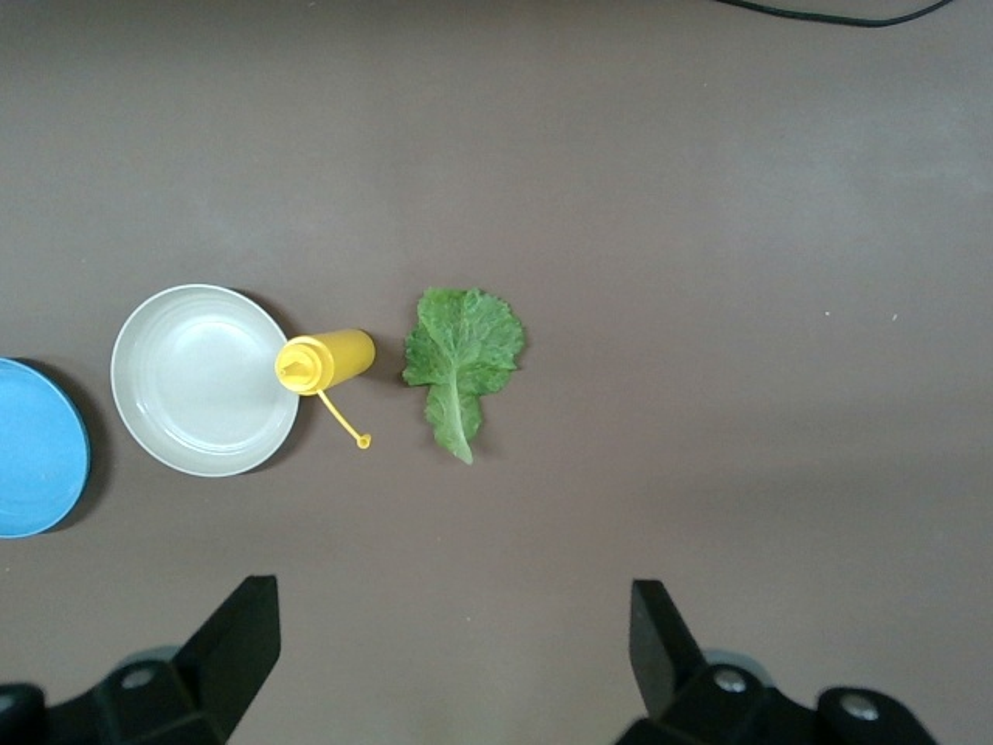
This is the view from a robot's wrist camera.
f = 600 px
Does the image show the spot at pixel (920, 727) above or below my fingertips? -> Below
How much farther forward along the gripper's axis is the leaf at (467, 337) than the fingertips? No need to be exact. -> ~0.44 m
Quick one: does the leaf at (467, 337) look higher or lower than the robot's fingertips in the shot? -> Higher
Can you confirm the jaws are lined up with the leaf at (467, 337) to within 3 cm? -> No
